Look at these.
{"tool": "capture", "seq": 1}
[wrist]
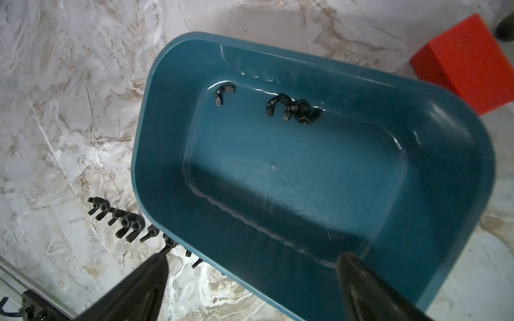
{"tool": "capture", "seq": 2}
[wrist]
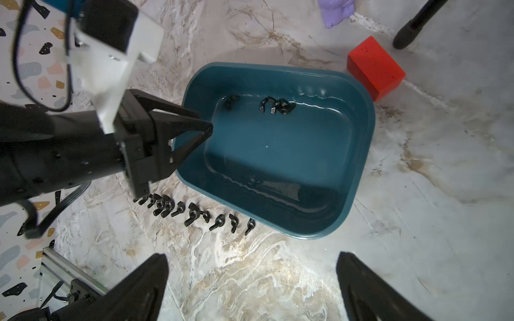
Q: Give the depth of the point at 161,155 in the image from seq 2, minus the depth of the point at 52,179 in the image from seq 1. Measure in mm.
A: -171 mm
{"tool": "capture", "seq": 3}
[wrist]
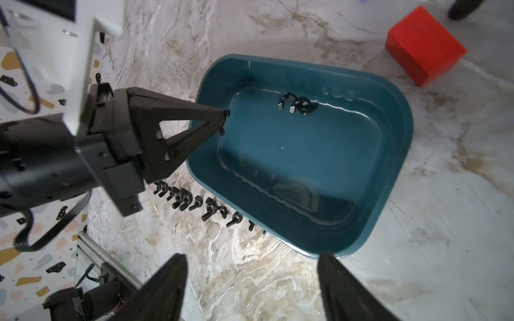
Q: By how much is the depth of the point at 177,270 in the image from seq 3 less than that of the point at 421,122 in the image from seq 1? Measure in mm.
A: 39 mm
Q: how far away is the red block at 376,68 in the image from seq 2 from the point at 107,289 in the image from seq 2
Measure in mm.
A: 647 mm
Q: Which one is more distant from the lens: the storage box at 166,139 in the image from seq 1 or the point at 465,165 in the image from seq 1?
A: the storage box at 166,139 in the image from seq 1
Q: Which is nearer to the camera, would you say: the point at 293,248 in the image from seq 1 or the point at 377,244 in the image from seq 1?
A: the point at 377,244 in the image from seq 1
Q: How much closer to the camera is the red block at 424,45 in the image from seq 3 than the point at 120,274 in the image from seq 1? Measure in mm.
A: 132 mm
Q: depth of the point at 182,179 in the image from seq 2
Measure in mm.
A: 255 mm
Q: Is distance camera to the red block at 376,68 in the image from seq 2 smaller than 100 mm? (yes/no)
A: no
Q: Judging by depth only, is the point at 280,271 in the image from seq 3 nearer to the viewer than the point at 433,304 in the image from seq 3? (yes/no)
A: no
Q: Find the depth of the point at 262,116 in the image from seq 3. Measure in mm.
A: 270 mm
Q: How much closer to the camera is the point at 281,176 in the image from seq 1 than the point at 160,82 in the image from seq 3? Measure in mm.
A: 224 mm
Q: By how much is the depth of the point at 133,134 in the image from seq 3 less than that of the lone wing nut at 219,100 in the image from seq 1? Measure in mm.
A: 99 mm
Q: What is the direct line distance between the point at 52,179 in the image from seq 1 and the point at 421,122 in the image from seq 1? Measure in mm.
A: 546 mm
